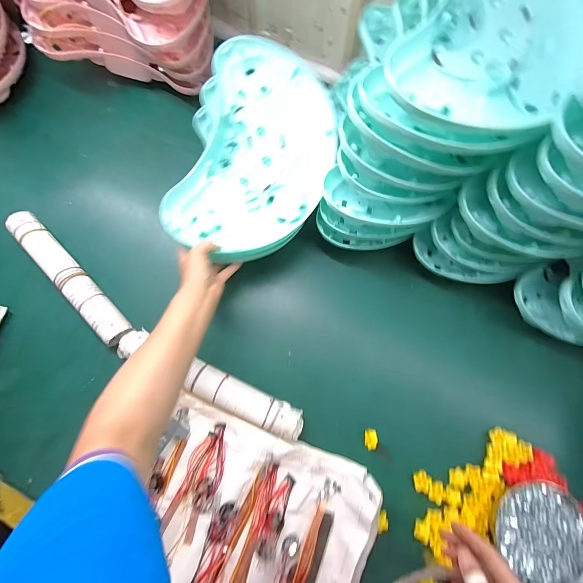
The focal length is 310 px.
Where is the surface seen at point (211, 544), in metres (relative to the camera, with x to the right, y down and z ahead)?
(-0.117, 0.369, 0.450)

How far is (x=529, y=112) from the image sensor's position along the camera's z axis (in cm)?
35.1

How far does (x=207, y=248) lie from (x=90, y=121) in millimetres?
459

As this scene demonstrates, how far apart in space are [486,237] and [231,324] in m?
0.424

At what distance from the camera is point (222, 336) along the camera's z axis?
0.555 m

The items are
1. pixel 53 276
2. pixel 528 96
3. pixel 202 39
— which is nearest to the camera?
pixel 528 96

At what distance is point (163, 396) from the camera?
35.3 cm

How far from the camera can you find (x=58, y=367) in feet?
1.804

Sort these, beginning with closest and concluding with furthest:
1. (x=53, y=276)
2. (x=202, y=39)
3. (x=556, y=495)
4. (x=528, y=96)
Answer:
1. (x=528, y=96)
2. (x=556, y=495)
3. (x=53, y=276)
4. (x=202, y=39)

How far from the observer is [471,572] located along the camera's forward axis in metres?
0.316

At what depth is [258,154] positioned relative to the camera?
50.8 cm

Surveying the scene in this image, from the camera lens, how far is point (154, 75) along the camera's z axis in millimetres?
645

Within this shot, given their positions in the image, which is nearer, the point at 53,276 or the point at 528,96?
the point at 528,96

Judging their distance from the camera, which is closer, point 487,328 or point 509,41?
point 509,41

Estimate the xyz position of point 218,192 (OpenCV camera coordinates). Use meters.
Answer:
(-0.118, -0.160, 0.500)

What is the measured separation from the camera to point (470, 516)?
46.5 cm

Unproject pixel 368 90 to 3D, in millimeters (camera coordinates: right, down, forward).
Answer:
(88, -230, 353)

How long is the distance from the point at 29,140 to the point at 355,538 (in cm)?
93.5

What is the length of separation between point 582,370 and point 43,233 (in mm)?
989

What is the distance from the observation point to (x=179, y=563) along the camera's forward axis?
0.439 m

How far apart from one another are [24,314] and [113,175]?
0.312 meters

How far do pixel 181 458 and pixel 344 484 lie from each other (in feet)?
0.836
